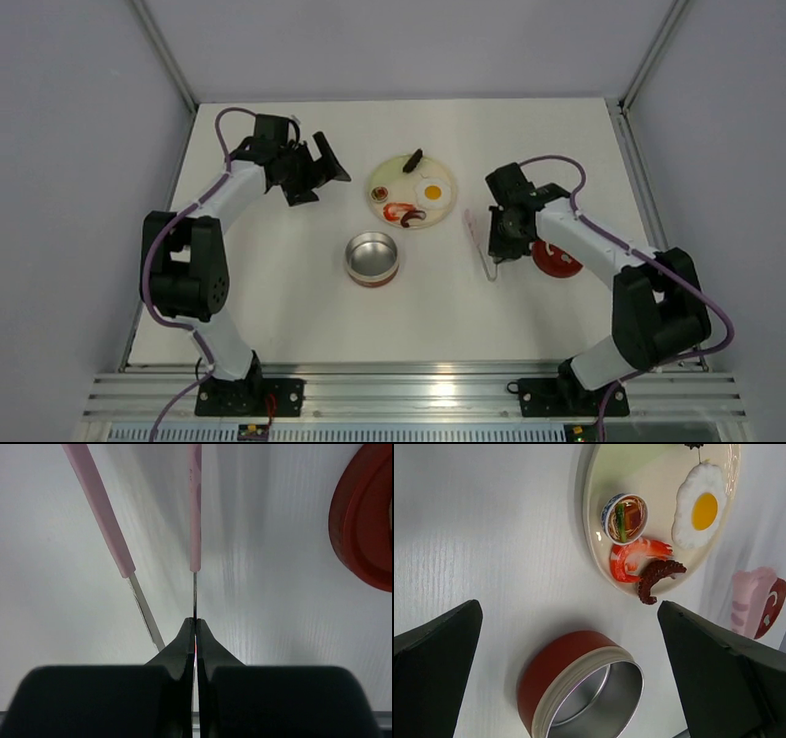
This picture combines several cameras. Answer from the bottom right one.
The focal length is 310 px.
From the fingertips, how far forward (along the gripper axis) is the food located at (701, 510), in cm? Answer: 17.0 centimetres.
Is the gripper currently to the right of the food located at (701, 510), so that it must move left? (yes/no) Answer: No.
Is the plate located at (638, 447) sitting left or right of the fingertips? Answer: Right.
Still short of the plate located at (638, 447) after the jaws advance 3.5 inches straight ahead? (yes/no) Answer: Yes.
